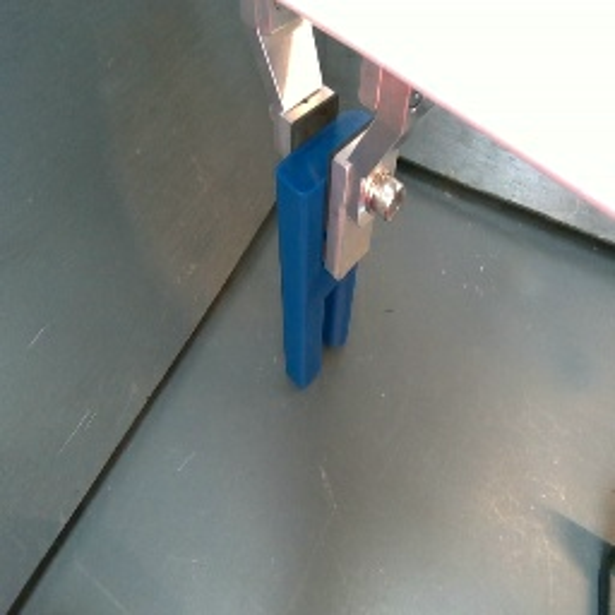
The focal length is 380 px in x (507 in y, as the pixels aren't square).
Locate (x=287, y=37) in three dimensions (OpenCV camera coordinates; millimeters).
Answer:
(-4, -66, 120)

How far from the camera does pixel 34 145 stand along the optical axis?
161mm

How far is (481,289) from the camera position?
22.5cm

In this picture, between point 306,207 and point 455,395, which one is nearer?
point 306,207

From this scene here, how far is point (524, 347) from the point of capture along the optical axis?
207 millimetres

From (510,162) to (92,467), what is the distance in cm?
27.4

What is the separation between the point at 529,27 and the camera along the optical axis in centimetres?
5.9

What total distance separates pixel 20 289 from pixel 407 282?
19.6cm

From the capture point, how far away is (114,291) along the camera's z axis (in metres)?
0.179

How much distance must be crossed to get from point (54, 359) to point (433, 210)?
0.229 metres

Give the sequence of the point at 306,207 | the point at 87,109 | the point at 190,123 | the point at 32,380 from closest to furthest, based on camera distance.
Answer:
the point at 306,207, the point at 32,380, the point at 87,109, the point at 190,123

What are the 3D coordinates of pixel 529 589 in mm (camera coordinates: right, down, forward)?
(95, 87, 155)

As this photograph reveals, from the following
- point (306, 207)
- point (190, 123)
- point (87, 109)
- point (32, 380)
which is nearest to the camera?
point (306, 207)

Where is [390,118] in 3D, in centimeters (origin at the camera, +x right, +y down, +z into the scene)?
(2.4, -3.8, 9.9)

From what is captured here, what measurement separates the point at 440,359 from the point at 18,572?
0.674 ft

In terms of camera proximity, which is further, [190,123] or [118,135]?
[190,123]

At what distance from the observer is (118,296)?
18.0 cm

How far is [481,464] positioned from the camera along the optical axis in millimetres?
178

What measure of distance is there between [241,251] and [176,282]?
0.045 meters

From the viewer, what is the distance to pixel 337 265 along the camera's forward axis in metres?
0.139

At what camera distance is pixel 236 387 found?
0.649 ft

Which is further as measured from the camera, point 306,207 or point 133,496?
point 133,496

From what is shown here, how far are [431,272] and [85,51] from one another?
20.4 cm
